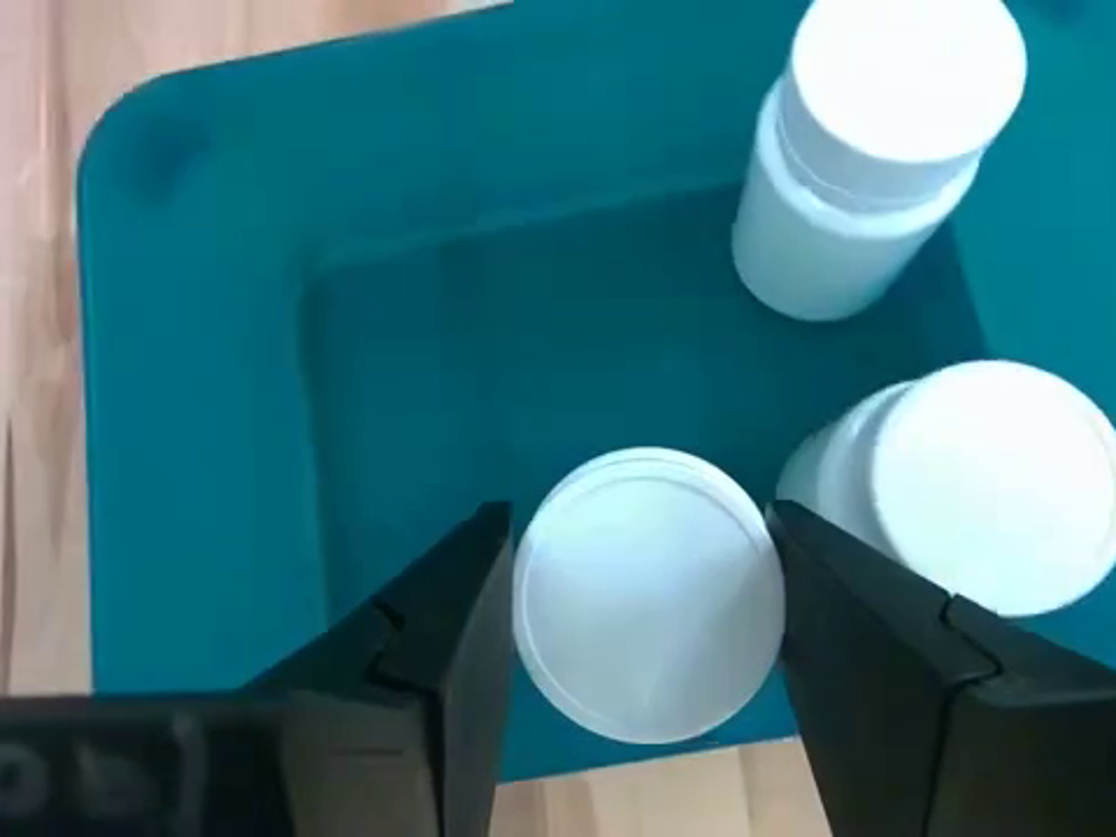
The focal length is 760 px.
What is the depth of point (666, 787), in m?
0.17
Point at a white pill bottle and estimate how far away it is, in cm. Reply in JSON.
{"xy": [896, 94], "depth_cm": 12.3}
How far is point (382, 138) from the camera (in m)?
0.18
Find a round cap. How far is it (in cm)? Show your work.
Position in the image: (647, 626)
Endpoints: (648, 449), (648, 742)
Span in pixels = 742 - 449 = 293 px
True span ~ 3.8 cm
Depth = focal length * true span / span in pixels = 760 * 3.8 / 293 = 9.9 cm
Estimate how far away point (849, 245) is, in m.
0.15
